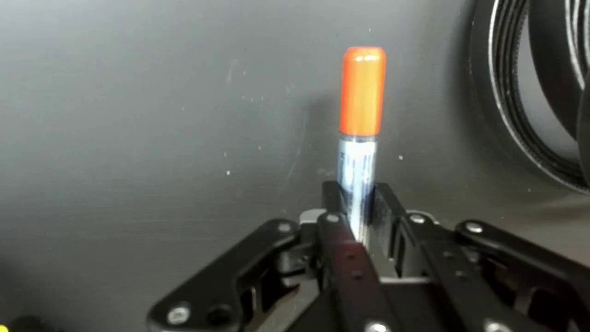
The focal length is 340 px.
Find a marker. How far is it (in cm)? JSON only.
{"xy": [363, 68], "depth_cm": 15.0}
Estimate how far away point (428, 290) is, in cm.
9.3
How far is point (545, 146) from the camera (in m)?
0.210
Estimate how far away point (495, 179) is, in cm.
24.5
